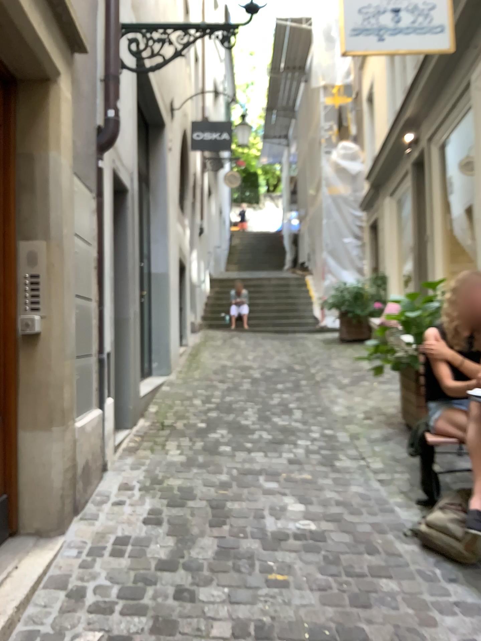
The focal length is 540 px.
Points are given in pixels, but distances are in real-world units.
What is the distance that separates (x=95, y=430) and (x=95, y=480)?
0.28 m

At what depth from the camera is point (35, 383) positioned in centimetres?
248

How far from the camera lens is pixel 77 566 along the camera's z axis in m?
2.22

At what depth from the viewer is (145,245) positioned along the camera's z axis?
4.82 m

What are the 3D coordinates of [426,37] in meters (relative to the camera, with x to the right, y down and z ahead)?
(1.35, -2.07, 3.96)

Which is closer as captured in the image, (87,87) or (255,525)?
(255,525)

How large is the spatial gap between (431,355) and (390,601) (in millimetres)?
1220

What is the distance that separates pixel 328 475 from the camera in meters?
3.35

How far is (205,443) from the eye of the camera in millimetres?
3947

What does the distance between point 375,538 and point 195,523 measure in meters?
0.87

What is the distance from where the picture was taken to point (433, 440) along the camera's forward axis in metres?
2.75

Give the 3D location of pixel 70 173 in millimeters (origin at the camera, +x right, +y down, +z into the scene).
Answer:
(-834, -710, 2625)

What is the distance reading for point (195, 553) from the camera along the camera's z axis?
235cm

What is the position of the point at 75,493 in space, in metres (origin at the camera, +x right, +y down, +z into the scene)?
(-0.83, 0.87, 2.68)

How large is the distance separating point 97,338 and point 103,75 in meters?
1.61

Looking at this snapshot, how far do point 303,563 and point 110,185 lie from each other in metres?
2.53

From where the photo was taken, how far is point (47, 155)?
2.50m

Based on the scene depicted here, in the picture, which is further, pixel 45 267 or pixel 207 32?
pixel 207 32

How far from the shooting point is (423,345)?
9.46 ft

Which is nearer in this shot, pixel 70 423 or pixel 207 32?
pixel 70 423

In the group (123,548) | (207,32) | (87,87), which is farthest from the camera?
(207,32)

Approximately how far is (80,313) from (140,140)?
244 centimetres

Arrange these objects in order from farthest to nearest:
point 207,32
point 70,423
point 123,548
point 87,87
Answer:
point 207,32, point 87,87, point 70,423, point 123,548
